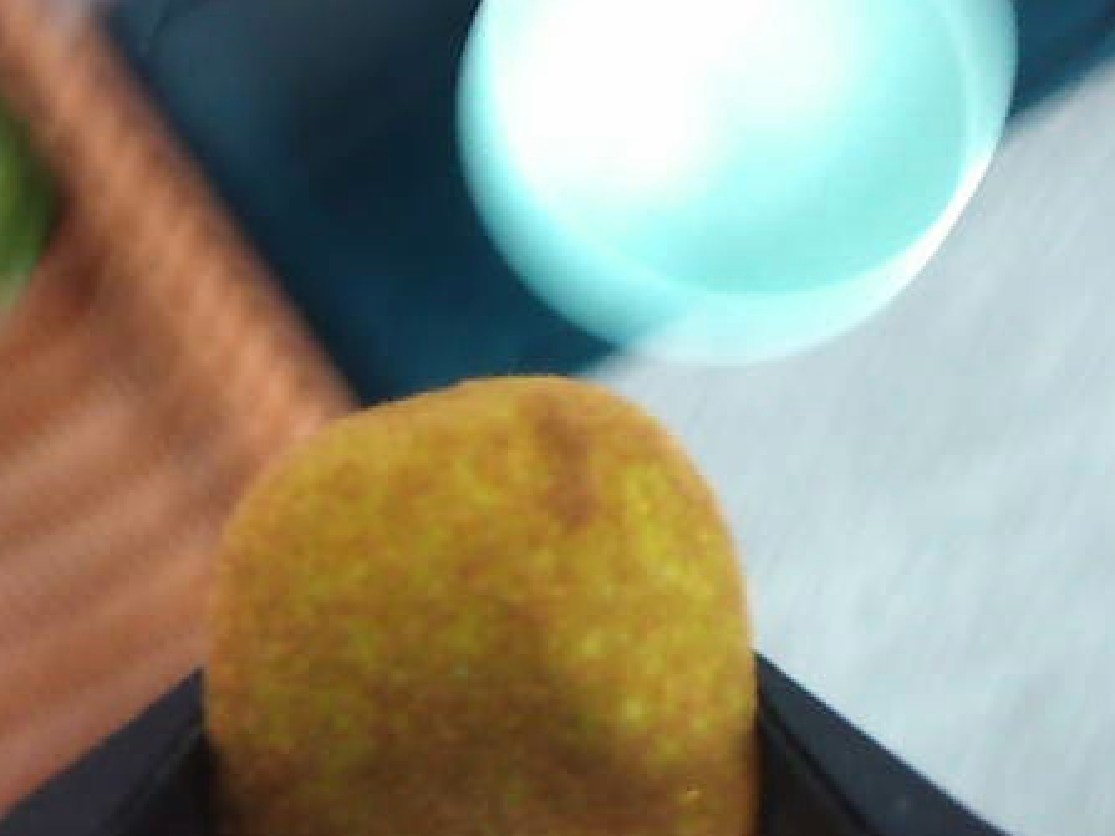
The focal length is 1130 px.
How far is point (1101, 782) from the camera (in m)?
0.331
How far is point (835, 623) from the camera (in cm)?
33.0
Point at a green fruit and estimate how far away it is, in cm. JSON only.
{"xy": [476, 640], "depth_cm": 8.9}
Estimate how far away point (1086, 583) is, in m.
0.329
